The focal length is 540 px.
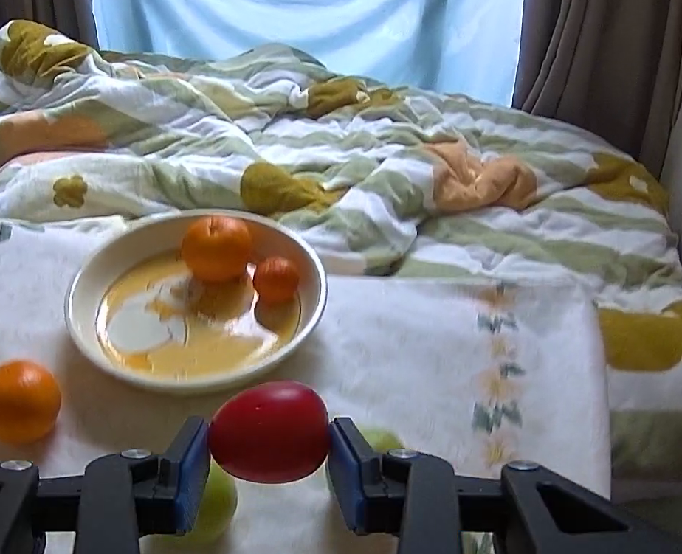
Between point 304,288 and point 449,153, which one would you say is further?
point 449,153

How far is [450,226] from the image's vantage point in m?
0.880

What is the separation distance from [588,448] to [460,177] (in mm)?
660

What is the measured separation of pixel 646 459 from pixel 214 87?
104.8cm

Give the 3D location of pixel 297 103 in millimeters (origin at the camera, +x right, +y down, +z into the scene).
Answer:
(-89, -379, 1162)

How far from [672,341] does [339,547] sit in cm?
46.9

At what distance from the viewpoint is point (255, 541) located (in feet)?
0.927

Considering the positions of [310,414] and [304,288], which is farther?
[304,288]

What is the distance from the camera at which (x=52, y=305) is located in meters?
0.413

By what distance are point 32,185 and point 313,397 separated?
0.874m

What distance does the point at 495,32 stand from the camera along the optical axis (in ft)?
4.616

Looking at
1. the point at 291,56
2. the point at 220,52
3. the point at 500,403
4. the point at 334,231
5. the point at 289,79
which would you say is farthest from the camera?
the point at 220,52

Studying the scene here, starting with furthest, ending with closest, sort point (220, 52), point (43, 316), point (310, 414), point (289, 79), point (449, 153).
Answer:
point (220, 52)
point (289, 79)
point (449, 153)
point (43, 316)
point (310, 414)

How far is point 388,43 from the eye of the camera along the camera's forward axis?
1479mm

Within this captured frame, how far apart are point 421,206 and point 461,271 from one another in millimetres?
137

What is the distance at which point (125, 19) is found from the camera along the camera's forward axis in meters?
1.528

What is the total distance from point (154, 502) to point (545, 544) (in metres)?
0.066

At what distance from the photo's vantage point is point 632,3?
43.19 inches

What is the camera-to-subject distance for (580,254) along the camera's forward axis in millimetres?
817

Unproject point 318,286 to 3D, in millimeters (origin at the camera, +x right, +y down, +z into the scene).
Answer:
(-16, 7, 407)

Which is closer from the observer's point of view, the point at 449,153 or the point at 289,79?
the point at 449,153

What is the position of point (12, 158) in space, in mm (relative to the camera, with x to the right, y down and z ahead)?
(-642, -244, 935)

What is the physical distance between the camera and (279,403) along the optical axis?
13.2 cm
